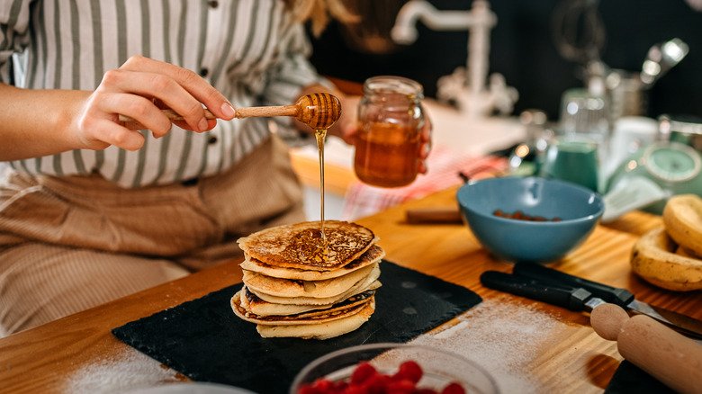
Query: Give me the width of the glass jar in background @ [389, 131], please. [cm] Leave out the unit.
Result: 6.0
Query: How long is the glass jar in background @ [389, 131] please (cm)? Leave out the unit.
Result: 10.6
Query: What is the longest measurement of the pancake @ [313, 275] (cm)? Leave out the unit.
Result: 11.0
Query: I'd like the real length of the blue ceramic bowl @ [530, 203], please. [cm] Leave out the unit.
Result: 12.5
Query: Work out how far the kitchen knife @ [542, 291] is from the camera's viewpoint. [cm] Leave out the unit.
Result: 94.0
